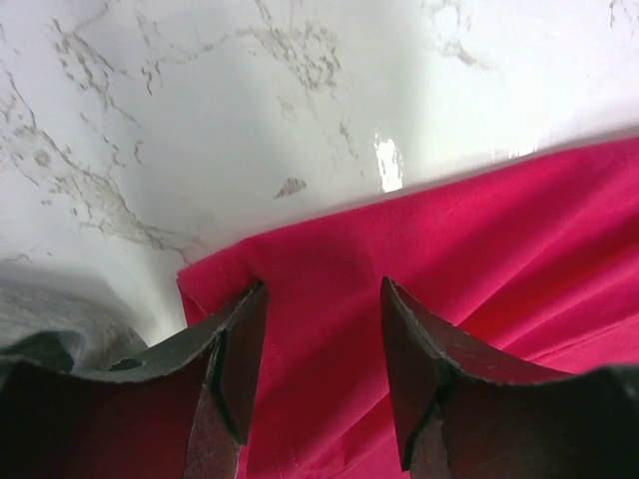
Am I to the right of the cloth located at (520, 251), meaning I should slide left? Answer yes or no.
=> No
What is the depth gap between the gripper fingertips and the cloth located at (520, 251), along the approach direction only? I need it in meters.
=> 0.02 meters
